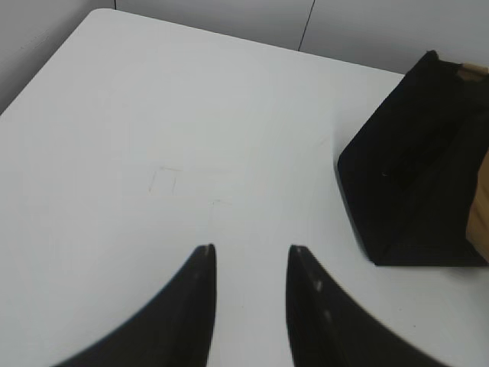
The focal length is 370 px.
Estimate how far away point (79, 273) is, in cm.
37.4
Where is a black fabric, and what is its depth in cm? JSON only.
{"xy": [408, 168], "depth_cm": 38.2}
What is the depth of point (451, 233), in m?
0.386
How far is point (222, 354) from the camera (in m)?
0.343
